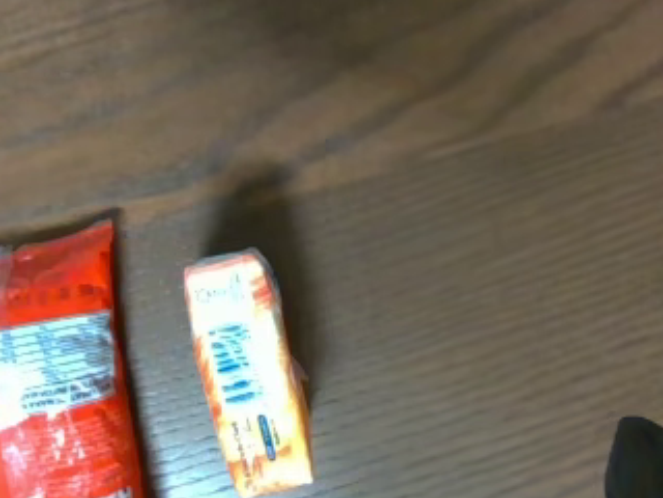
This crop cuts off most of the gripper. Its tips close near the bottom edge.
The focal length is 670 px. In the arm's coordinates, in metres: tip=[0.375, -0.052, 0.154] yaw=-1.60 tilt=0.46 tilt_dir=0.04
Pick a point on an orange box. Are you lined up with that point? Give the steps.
Orange box: pixel (243, 357)
Going straight down, the gripper lands at: (267, 368)
Offset right in the image ≈ -0.007 m
Offset up in the image ≈ 0.004 m
Image right, in the arm's axes = (cos(yaw), sin(yaw)) = (cos(-1.60), sin(-1.60)) = (-0.029, -1.000)
Image up, in the arm's axes = (-sin(yaw), cos(yaw)) = (1.000, -0.029)
Move = offset right × image right + offset up × image up = -0.007 × (-0.029, -1.000) + 0.004 × (1.000, -0.029) = (0.004, 0.007) m
Target = tip + move = (0.375, -0.052) + (0.004, 0.007) = (0.379, -0.045) m
Length of the move = √(0.004² + 0.007²) = 0.008 m
Lined up (within 0.02 m)? 0.008 < 0.02, so yes
